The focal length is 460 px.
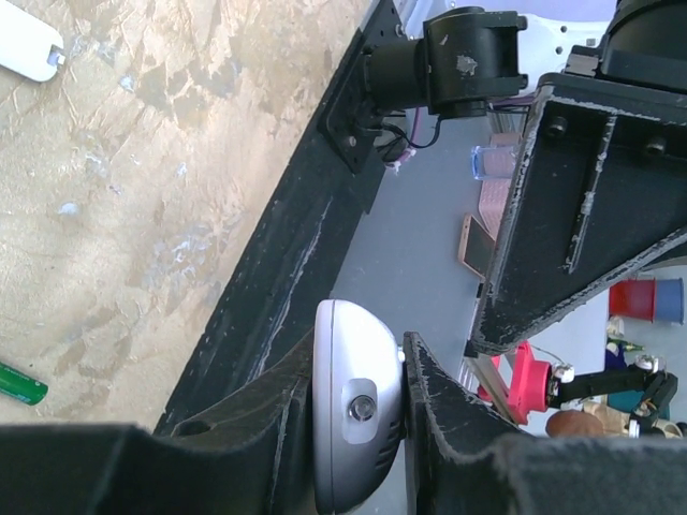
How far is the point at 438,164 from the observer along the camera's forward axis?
634mm

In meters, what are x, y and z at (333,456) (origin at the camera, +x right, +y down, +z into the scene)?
(-0.002, 0.040, 0.092)

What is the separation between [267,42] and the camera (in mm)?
352

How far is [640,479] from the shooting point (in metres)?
0.029

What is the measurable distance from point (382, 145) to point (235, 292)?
24.7 cm

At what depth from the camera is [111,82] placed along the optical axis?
0.837ft

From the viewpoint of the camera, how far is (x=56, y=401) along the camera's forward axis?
23.8 cm

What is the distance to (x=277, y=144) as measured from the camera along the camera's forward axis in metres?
0.364

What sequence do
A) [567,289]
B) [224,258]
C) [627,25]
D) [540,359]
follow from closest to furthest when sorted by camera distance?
1. [567,289]
2. [627,25]
3. [224,258]
4. [540,359]

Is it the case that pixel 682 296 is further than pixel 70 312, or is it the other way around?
pixel 682 296

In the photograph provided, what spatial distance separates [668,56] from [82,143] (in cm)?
26.0

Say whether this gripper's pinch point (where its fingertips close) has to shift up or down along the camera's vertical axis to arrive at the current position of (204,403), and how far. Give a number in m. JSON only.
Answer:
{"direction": "down", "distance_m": 0.071}

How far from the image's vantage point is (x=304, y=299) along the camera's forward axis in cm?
39.6

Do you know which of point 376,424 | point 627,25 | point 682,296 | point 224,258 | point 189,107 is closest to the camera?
point 376,424

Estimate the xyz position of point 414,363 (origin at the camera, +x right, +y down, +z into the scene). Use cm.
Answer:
(1.7, 2.5, 11.0)

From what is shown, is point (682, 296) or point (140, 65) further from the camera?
point (682, 296)

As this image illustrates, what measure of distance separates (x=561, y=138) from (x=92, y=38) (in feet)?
0.768

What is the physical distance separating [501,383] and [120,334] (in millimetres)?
767

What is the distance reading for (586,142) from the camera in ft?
0.464

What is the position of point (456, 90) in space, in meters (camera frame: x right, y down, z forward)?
(0.096, -0.141, 0.383)

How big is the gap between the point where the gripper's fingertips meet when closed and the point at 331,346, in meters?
0.053

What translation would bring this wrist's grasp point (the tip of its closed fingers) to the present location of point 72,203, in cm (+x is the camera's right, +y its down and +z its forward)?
(-14.1, -5.2, 9.4)

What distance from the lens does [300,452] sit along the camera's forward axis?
88mm

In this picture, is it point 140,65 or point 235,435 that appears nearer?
point 235,435

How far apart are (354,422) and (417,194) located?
51.3 cm

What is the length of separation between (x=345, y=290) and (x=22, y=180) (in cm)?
27.7

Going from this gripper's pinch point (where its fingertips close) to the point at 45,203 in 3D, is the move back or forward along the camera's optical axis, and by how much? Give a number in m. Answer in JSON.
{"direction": "forward", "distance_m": 0.084}
